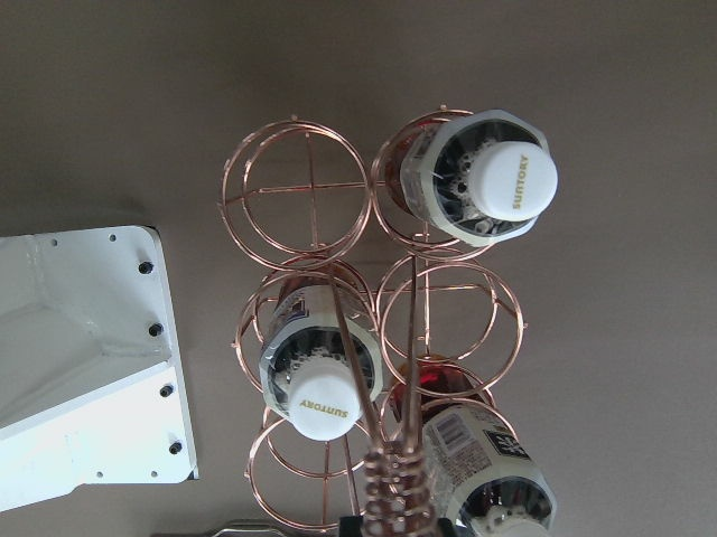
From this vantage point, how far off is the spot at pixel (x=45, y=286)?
0.498 m

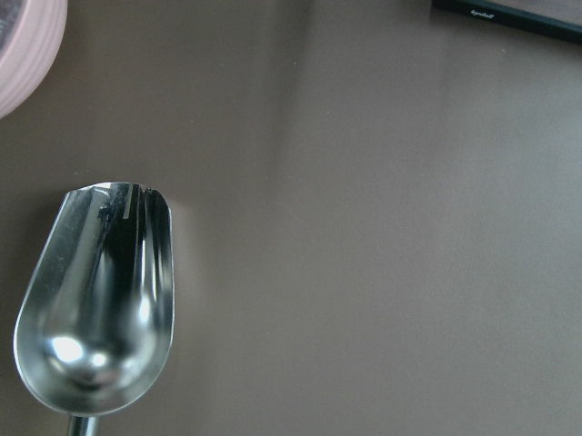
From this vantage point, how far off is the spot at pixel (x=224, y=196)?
0.298 m

